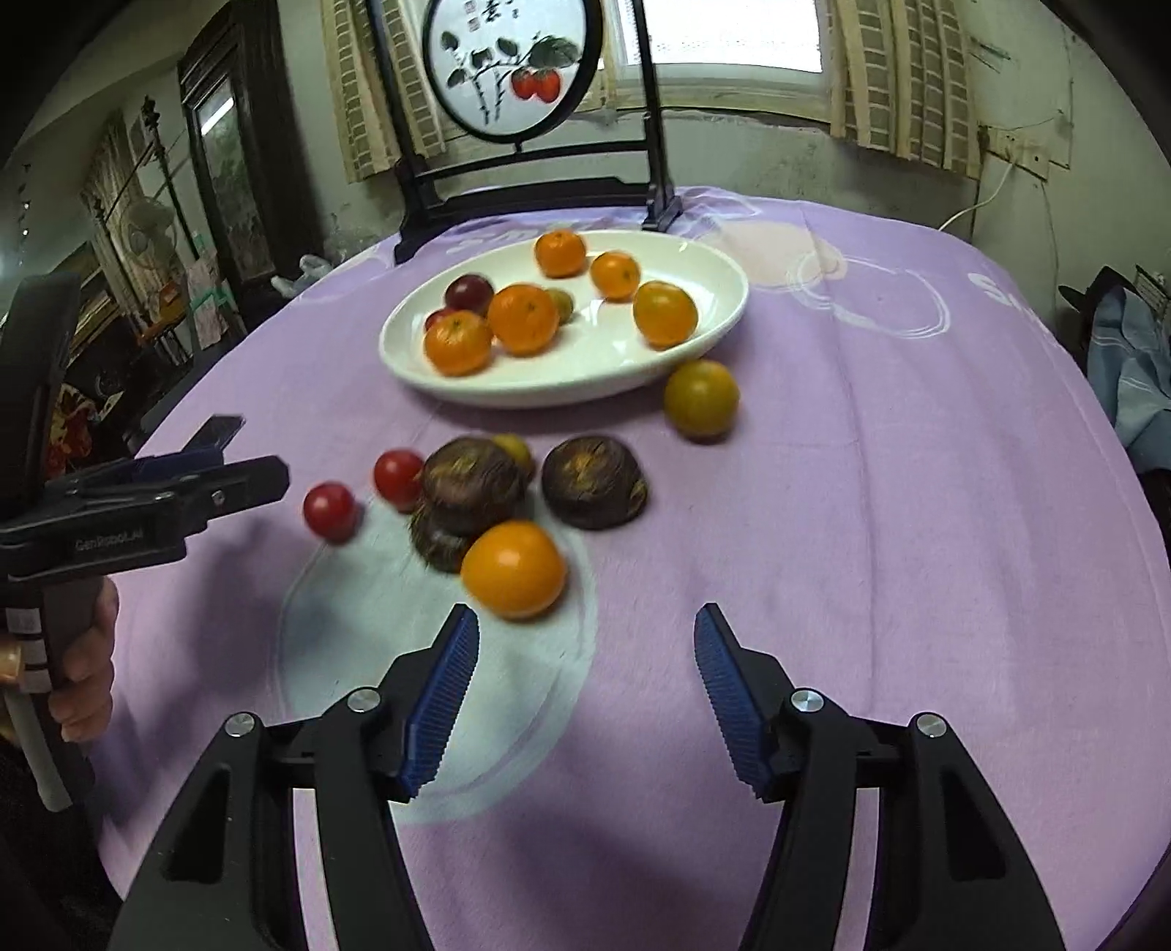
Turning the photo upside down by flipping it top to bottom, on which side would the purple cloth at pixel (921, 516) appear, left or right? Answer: right
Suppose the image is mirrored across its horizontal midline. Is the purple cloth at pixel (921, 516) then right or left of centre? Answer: right
